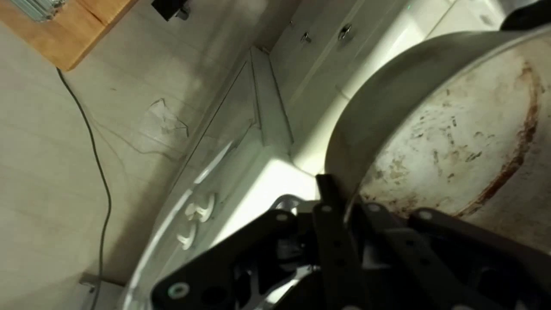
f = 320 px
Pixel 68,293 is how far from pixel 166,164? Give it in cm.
around 117.4 cm
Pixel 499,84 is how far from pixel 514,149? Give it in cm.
around 5.3 cm
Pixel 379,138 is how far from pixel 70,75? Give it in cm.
around 149.9 cm
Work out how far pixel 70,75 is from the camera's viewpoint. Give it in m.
around 1.288 m
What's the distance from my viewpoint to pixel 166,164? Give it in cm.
around 154.6 cm
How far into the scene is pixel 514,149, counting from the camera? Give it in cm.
around 19.9 cm
